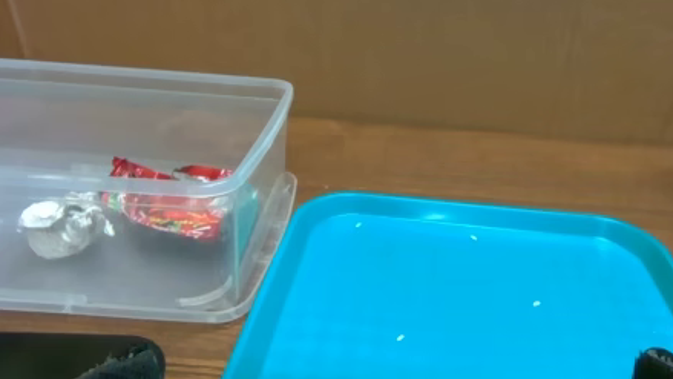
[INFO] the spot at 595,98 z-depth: 0.570 m
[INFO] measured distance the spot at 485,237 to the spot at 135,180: 0.268 m
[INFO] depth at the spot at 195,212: 0.277 m
